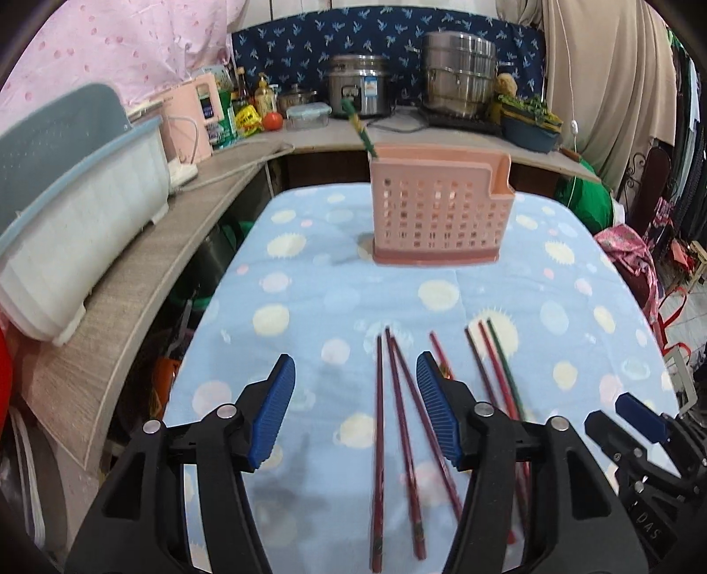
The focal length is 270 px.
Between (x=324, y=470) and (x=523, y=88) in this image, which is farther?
(x=523, y=88)

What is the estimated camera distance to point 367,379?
254mm

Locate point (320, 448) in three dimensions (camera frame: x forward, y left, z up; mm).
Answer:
(209, 30, -144)

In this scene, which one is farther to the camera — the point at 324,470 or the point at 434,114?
the point at 434,114

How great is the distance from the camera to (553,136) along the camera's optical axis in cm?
61.7

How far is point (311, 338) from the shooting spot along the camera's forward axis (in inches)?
11.51

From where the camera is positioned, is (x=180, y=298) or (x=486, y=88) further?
(x=486, y=88)

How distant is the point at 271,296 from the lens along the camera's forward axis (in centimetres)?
33.9

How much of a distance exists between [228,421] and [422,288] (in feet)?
0.96

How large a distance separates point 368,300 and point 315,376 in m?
0.11

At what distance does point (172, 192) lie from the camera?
443mm

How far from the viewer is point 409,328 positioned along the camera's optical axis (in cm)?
29.3

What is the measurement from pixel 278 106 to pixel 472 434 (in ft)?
4.12

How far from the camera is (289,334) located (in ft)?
0.97

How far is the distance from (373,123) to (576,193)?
32.88 inches

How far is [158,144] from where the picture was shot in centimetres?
32.4

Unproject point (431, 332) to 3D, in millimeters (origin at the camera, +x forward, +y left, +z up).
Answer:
(286, -84, -50)

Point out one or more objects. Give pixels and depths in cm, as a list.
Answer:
- wooden counter [146, 247]: 33.2 cm
- pink slotted caddy [438, 208]: 30.1 cm
- green chopstick [360, 128]: 24.2 cm
- blue dotted tablecloth [309, 283]: 35.1 cm
- rice cooker [358, 88]: 76.7 cm
